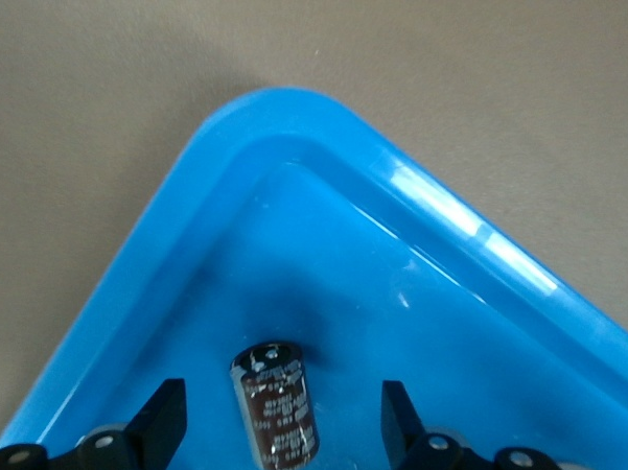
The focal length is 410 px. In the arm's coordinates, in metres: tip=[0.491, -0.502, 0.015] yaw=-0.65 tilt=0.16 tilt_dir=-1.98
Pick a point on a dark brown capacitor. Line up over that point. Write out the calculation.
Dark brown capacitor: at (269, 371)
Spot straight below the gripper: (283, 408)
Gap right in the picture ≈ -0.005 m
Gap up in the picture ≈ 0.019 m
Picture right, in the arm's axes = (cos(yaw), sin(yaw)) = (cos(-0.65), sin(-0.65)) = (0.796, -0.605)
Picture up, in the arm's axes = (-sin(yaw), cos(yaw)) = (0.605, 0.796)
Move = gap right · picture right + gap up · picture up = -0.005 · (0.796, -0.605) + 0.019 · (0.605, 0.796) = (0.008, 0.018) m
New position = tip + move = (0.491, -0.502) + (0.008, 0.018) = (0.499, -0.484) m
Distance to move = √(0.008² + 0.018²) = 0.01970 m
Already lined up (within 0.02 m)? 0.01970 < 0.02, so yes
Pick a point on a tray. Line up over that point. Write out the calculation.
Tray: at (292, 227)
Spot straight below the gripper: (283, 408)
Gap right in the picture ≈ 0.006 m
Gap up in the picture ≈ 0.071 m
Picture right, in the arm's axes = (cos(yaw), sin(yaw)) = (cos(-0.65), sin(-0.65)) = (0.796, -0.605)
Picture up, in the arm's axes = (-sin(yaw), cos(yaw)) = (0.605, 0.796)
Move = gap right · picture right + gap up · picture up = 0.006 · (0.796, -0.605) + 0.071 · (0.605, 0.796) = (0.048, 0.053) m
New position = tip + move = (0.491, -0.502) + (0.048, 0.053) = (0.539, -0.449) m
Distance to move = √(0.048² + 0.053²) = 0.072 m
Already lined up (within 0.02 m)? 0.072 ≥ 0.02, so no
